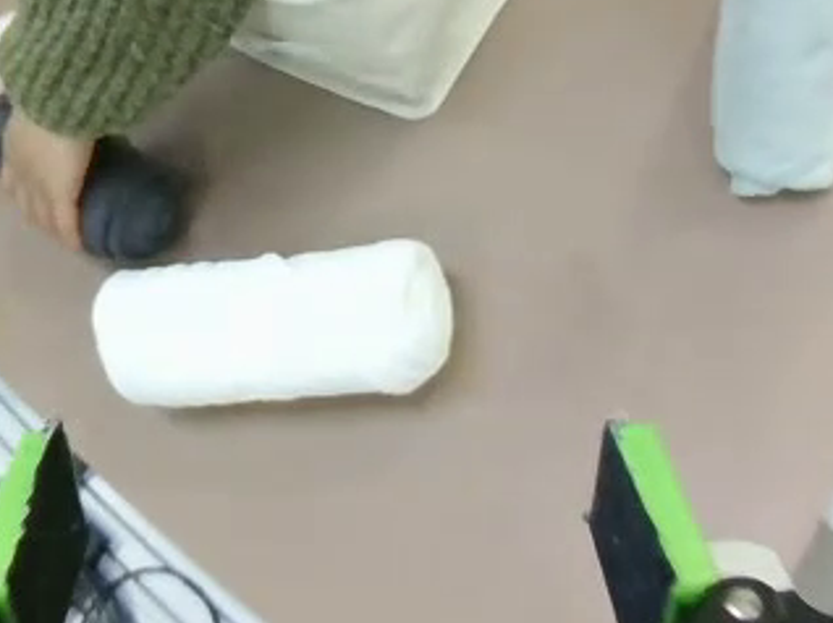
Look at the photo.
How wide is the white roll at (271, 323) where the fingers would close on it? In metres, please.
0.086 m.
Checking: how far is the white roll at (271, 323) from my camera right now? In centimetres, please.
52.3 cm.
